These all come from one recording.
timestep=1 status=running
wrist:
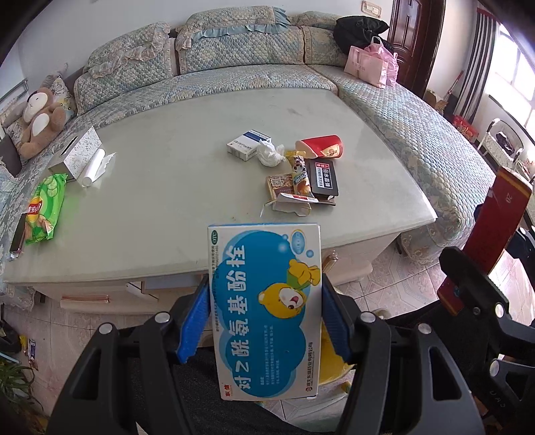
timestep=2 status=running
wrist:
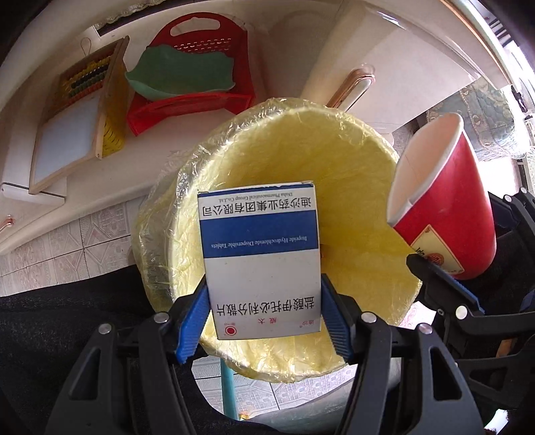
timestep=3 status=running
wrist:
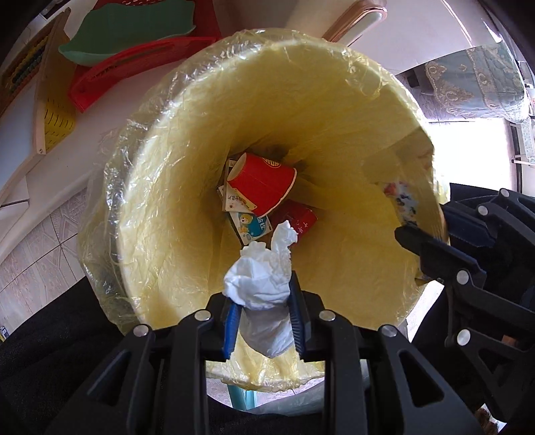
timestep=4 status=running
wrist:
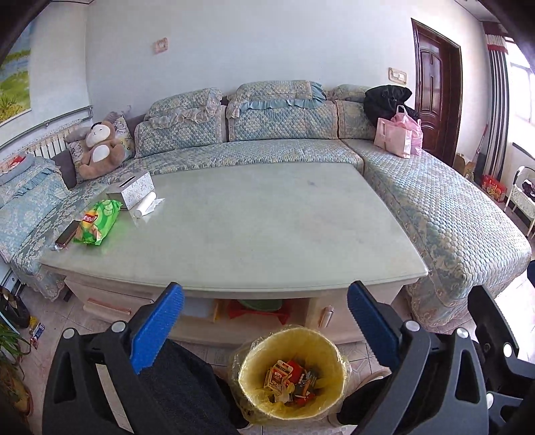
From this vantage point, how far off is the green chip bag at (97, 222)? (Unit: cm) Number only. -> 52.3
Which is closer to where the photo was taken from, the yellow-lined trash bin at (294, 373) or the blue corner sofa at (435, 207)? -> yellow-lined trash bin
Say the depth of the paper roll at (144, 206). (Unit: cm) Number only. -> 65.1
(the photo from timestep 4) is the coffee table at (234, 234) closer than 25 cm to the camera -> no
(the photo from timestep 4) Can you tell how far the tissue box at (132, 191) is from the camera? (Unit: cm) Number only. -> 69.6
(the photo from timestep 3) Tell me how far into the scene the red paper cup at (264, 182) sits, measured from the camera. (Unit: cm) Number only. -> 29.0
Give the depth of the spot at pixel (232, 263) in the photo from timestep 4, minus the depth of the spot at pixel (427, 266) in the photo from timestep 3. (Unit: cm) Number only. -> 35.9
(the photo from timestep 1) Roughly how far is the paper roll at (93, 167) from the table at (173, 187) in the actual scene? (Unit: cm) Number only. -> 30.8
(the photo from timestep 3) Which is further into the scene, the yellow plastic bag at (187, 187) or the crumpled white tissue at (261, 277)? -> yellow plastic bag
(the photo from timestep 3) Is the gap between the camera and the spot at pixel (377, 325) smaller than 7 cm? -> no
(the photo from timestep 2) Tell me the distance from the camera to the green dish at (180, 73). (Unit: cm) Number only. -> 29.0
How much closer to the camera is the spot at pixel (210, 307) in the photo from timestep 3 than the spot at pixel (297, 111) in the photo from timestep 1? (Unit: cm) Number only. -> 48.4
